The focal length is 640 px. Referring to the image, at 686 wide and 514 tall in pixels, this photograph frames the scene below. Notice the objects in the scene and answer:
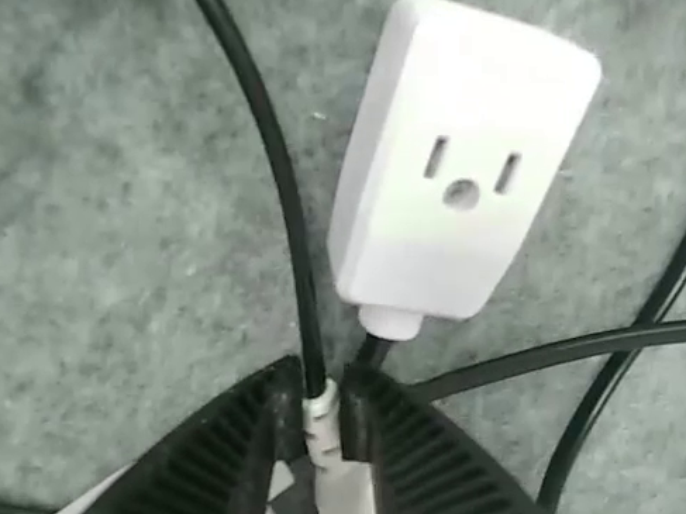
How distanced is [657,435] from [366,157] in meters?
0.126

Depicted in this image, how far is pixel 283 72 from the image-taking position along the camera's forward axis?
115 millimetres

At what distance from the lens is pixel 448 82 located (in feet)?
0.316

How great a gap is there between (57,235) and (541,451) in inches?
5.02

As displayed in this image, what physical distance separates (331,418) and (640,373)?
89mm

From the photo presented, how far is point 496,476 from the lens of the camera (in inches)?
3.62

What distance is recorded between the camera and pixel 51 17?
10.1 centimetres

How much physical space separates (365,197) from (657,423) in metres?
0.120

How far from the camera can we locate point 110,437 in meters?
0.131

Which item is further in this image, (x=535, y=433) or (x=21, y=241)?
(x=535, y=433)

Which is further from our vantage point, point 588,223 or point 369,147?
point 588,223

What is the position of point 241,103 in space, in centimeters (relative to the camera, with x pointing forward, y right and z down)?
(11.5, -1.8, -2.8)

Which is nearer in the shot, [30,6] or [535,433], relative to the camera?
[30,6]

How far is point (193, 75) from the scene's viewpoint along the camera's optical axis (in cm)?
11.1

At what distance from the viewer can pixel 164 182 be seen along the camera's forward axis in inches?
4.57

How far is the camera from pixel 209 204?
0.393 feet

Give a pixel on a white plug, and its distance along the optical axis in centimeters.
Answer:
(323,427), 12.5 centimeters

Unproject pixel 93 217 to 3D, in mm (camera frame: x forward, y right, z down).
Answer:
(115, -45, -7)

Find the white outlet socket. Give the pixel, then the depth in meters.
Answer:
(455, 161), 0.103 meters
